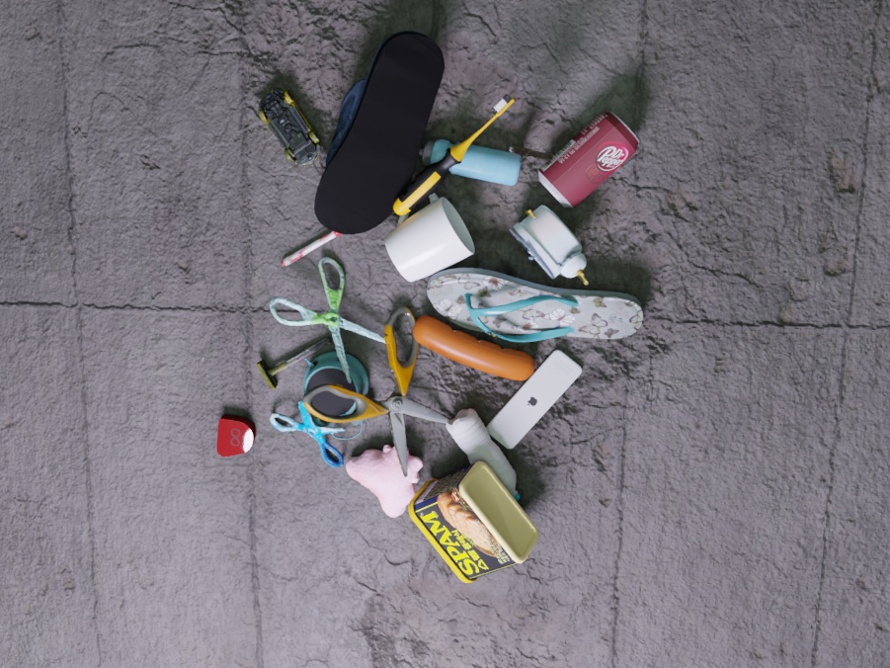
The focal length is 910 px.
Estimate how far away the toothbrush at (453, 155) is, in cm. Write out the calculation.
Edge pixels: (393, 214), (511, 98)
Actual span across the line of sight ≈ 20.0 cm
Span in pixels = √((511 - 393)² + (214 - 98)²) = 165 px
Distance = focal length · actual span / span in pixels = 910 · 20.0 / 165 = 110.3 cm
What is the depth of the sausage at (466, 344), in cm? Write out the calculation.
Edge pixels: (413, 327), (532, 373)
Actual span across the line of sight ≈ 16.5 cm
Span in pixels = √((532 - 413)² + (373 - 327)²) = 128 px
Distance = focal length · actual span / span in pixels = 910 · 16.5 / 128 = 117.3 cm
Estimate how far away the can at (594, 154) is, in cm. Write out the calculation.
Edge pixels: (551, 195), (627, 125)
Actual span across the line of sight ≈ 12.4 cm
Span in pixels = √((627 - 551)² + (195 - 125)²) = 103 px
Distance = focal length · actual span / span in pixels = 910 · 12.4 / 103 = 109.6 cm
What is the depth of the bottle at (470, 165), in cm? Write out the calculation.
Edge pixels: (422, 152), (519, 171)
Actual span across the line of sight ≈ 12.4 cm
Span in pixels = √((519 - 422)² + (171 - 152)²) = 99 px
Distance = focal length · actual span / span in pixels = 910 · 12.4 / 99 = 114.0 cm
